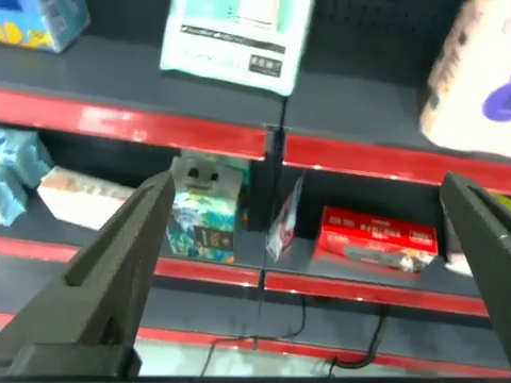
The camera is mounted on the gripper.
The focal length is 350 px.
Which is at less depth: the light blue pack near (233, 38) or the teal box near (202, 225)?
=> The light blue pack
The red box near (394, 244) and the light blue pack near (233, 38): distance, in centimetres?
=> About 48.1 centimetres
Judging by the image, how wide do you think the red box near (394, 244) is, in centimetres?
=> About 10.0 centimetres
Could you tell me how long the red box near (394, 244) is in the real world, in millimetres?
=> About 238 millimetres
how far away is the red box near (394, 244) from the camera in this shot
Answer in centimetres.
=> About 69.5 centimetres
